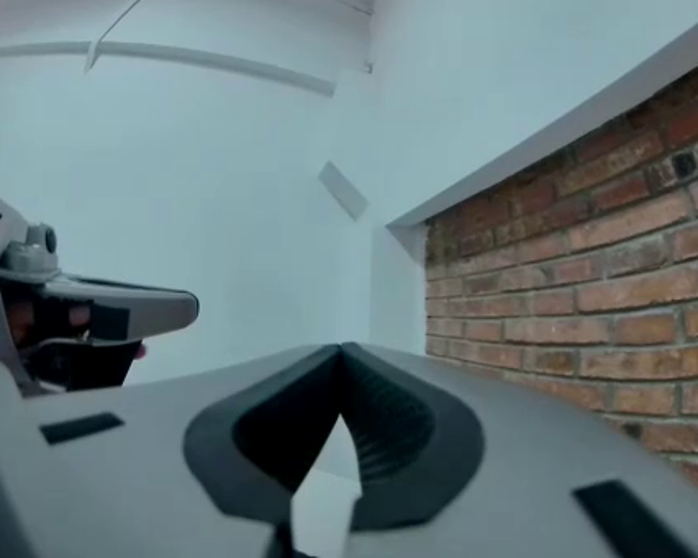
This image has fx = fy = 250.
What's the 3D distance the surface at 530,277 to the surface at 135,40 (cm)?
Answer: ~179.0 cm
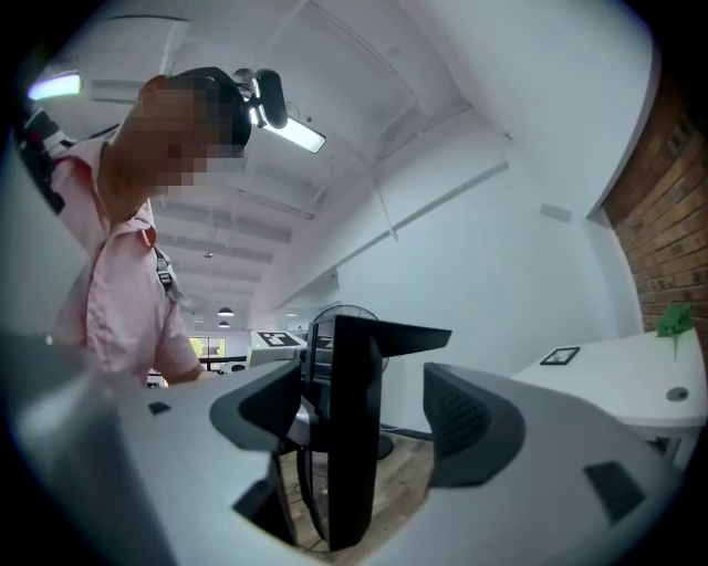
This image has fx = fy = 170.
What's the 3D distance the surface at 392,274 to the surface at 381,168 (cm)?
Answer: ~142.5 cm
